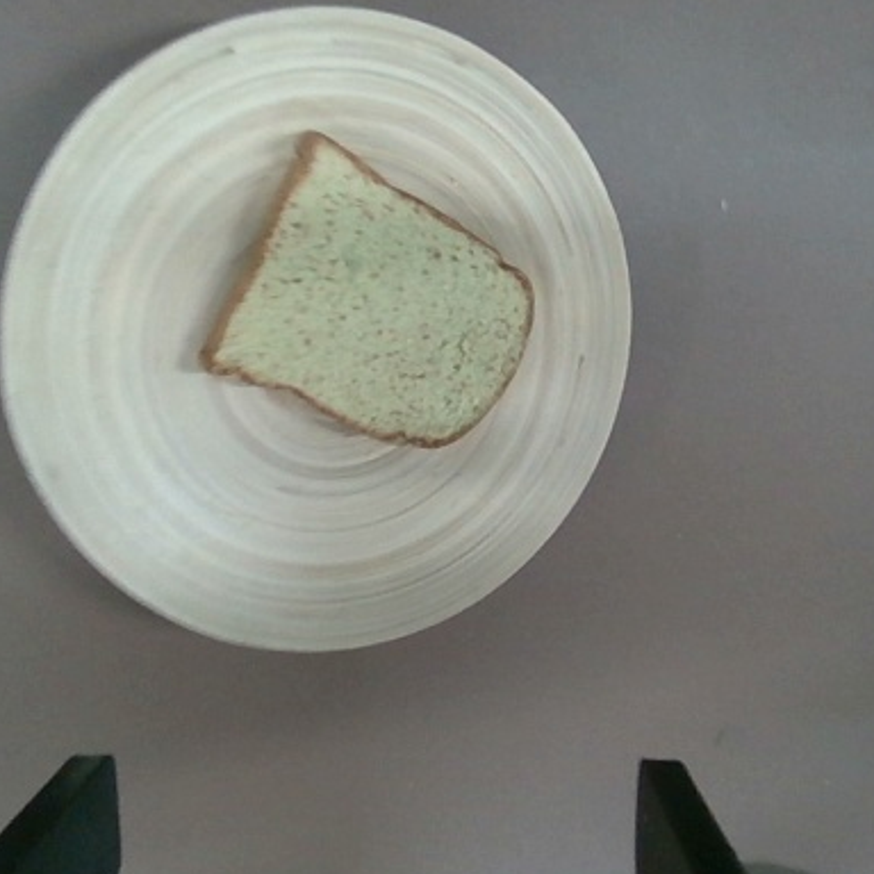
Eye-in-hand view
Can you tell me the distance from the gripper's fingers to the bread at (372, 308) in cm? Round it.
29cm.
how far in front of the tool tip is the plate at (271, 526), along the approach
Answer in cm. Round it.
Approx. 28cm.
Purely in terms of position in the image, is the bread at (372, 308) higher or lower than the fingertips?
Higher.
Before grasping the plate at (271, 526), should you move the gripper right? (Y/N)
N
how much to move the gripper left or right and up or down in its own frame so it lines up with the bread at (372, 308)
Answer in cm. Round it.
Left 2cm, then up 12cm.
